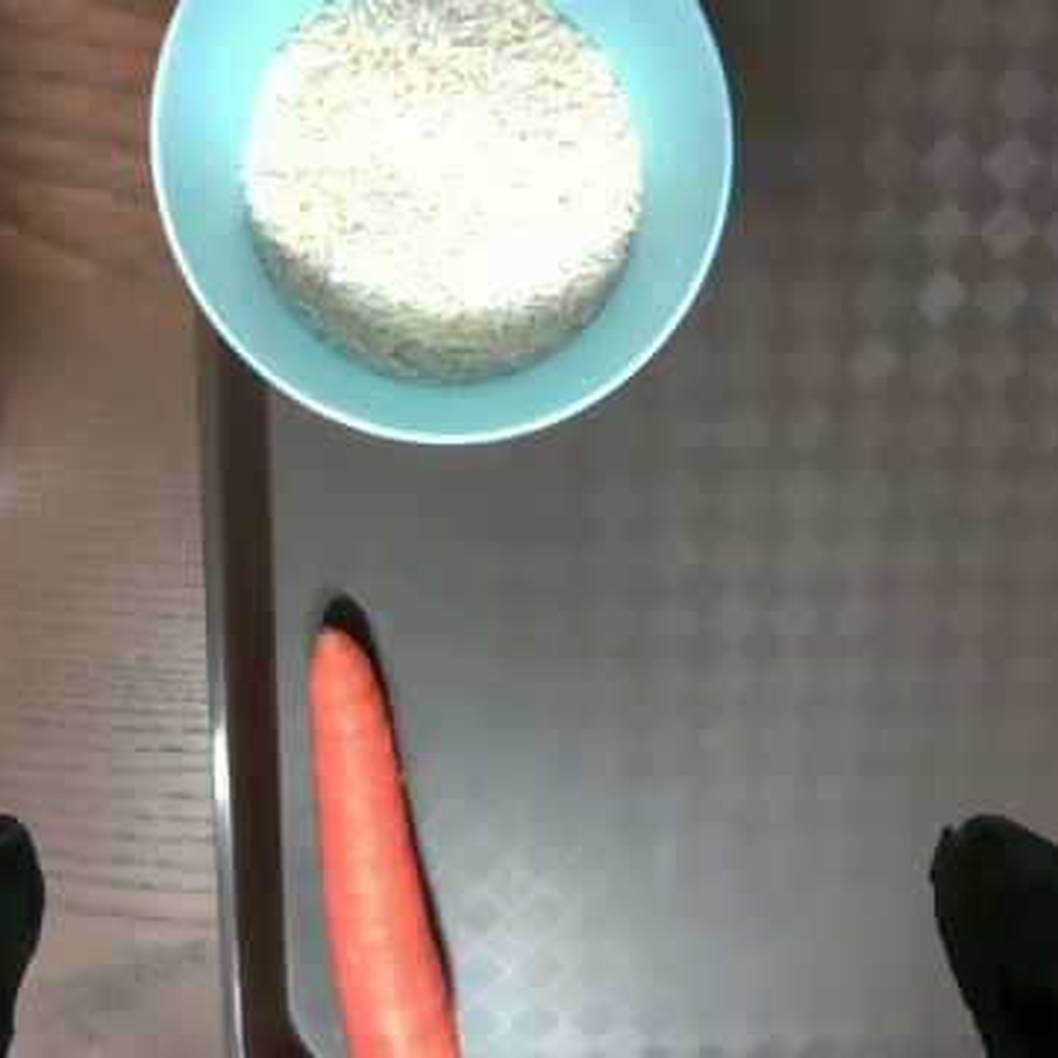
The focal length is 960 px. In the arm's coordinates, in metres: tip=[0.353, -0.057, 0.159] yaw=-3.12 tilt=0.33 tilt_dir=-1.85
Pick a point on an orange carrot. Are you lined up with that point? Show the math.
Orange carrot: pixel (386, 965)
Where the gripper would land: (429, 569)
Offset right in the image ≈ -0.011 m
Offset up in the image ≈ -0.102 m
Image right, in the arm's axes = (cos(yaw), sin(yaw)) = (cos(-3.12), sin(-3.12)) = (-1.000, -0.022)
Image up, in the arm's axes = (-sin(yaw), cos(yaw)) = (0.022, -1.000)
Move = offset right × image right + offset up × image up = -0.011 × (-1.000, -0.022) + (-0.102) × (0.022, -1.000) = (0.009, 0.102) m
Goal = tip + move = (0.353, -0.057) + (0.009, 0.102) = (0.362, 0.045) m
Distance to move = √(0.009² + 0.102²) = 0.102 m
Lined up (within 0.02 m)? 0.102 ≥ 0.02, so no
